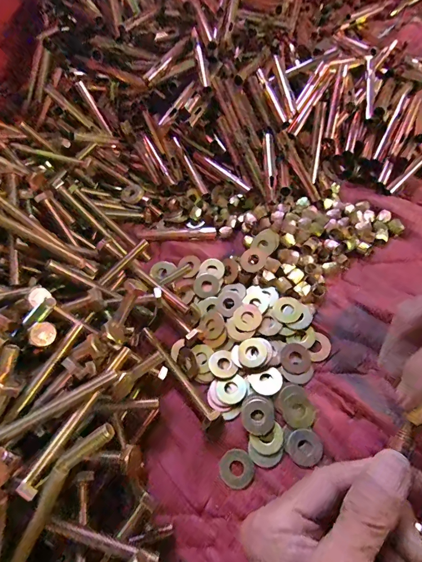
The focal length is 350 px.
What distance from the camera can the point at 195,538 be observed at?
0.228 meters

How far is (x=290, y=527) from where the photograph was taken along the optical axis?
6.94 inches

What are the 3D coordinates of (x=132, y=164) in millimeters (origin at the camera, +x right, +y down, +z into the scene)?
(-93, -138, 410)

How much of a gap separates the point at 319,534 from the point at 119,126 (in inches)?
16.03

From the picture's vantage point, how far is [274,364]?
11.01 inches

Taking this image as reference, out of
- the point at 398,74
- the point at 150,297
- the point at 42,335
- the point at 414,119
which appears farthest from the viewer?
the point at 398,74

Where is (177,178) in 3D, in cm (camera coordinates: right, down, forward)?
(-3.7, -11.4, 38.5)

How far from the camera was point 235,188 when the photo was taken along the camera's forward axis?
36.7cm

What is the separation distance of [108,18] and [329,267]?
1.160 ft

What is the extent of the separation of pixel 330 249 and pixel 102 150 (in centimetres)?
26.6

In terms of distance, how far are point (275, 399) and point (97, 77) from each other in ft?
1.269

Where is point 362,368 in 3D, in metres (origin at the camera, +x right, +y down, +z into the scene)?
(0.120, 0.069, 0.274)

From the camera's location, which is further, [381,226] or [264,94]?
[264,94]

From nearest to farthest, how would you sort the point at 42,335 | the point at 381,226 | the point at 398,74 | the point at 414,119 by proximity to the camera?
1. the point at 42,335
2. the point at 381,226
3. the point at 414,119
4. the point at 398,74

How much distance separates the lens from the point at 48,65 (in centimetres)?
38.4

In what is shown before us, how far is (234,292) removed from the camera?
315mm

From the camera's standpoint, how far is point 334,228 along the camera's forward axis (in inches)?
13.00

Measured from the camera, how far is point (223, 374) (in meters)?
0.278

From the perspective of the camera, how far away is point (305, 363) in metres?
0.281

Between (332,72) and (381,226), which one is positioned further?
(332,72)

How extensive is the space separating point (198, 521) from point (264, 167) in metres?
0.316

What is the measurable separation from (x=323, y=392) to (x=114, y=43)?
408 mm

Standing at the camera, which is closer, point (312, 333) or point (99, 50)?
point (312, 333)
